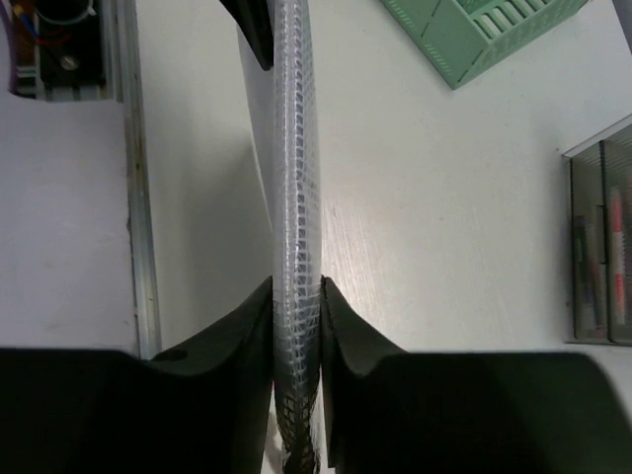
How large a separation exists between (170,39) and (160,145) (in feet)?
0.49

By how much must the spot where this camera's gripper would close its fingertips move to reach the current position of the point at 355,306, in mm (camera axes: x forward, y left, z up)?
(292, -50, -56)

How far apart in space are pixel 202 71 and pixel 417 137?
285mm

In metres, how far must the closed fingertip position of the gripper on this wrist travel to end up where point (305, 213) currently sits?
0.05

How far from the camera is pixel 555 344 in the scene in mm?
459

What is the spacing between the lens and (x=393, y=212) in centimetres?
47.2

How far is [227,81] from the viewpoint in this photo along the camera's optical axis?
48.4 centimetres

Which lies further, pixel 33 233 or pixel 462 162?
pixel 462 162

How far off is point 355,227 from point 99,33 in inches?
15.48

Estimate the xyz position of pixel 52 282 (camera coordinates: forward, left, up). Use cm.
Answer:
(40.5, 27.9, -4.3)

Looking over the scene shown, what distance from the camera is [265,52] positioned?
0.20 meters

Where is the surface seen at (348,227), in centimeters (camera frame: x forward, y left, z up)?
(46.1, -3.8, 1.8)

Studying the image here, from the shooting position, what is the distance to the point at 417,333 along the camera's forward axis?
44.3 centimetres

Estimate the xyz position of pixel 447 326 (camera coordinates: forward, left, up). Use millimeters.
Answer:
(449, -153, -97)

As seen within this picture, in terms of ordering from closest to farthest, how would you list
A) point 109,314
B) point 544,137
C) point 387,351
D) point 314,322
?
point 387,351 → point 314,322 → point 109,314 → point 544,137

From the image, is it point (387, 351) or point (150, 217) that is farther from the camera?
point (150, 217)

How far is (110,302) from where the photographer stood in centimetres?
40.8

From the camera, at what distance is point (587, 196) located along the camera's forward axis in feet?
1.55

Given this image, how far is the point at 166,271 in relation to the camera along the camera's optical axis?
426 millimetres

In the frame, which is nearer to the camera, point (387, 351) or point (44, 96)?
point (387, 351)

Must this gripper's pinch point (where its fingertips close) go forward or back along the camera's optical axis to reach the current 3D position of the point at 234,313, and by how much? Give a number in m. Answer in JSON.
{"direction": "back", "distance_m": 0.046}

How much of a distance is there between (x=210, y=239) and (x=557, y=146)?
473 mm

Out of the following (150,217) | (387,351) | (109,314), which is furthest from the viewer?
(150,217)

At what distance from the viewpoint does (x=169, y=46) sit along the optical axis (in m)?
0.49

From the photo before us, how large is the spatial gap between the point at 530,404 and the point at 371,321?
0.42 m

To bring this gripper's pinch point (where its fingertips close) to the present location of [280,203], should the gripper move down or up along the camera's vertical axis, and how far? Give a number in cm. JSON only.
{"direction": "up", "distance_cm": 2.7}

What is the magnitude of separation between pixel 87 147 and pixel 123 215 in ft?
0.31
